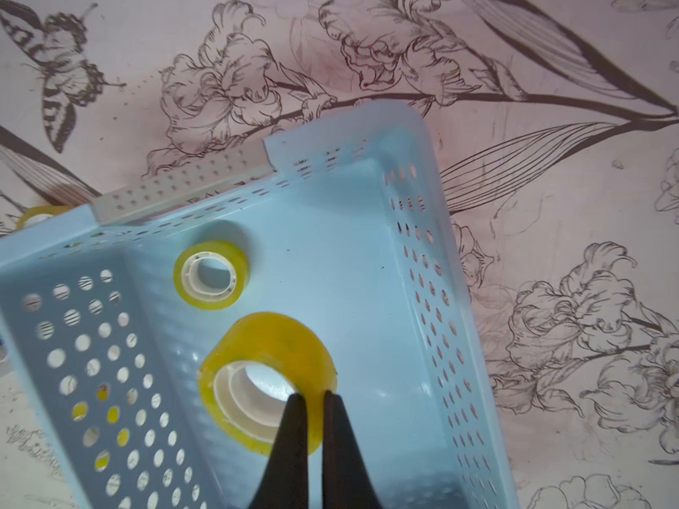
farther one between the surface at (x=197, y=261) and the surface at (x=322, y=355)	The surface at (x=197, y=261).
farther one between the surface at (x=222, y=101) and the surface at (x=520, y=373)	The surface at (x=520, y=373).
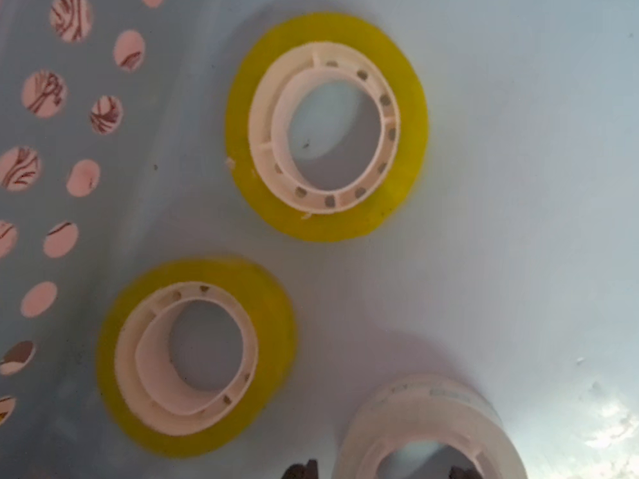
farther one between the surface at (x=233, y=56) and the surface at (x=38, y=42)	The surface at (x=233, y=56).
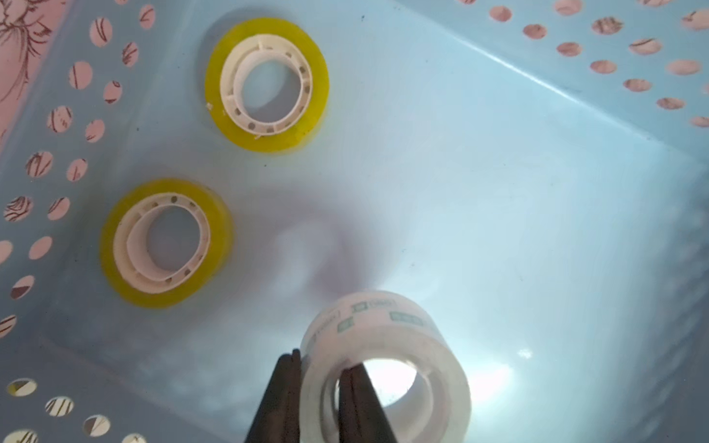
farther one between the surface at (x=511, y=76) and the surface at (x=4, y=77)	The surface at (x=511, y=76).
